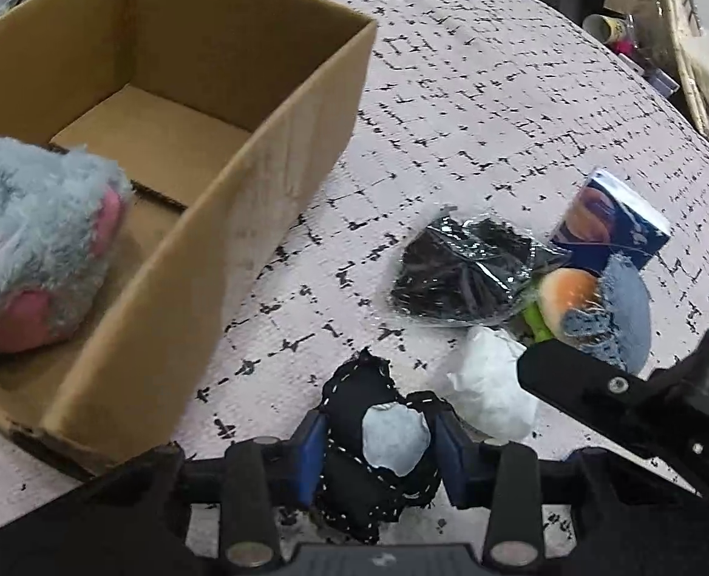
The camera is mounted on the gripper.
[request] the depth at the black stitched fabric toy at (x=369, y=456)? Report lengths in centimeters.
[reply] Around 13.7 centimeters.
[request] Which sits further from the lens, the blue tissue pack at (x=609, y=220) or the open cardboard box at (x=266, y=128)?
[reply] The blue tissue pack.
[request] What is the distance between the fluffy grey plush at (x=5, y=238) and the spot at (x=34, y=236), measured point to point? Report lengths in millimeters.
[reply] Around 10 millimeters.
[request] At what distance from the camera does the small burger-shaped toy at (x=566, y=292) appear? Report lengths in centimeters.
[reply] Around 20.1 centimeters.
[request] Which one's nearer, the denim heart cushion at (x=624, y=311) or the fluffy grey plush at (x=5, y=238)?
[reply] The fluffy grey plush.
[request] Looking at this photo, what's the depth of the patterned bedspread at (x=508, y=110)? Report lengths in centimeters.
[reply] Around 32.4 centimeters.
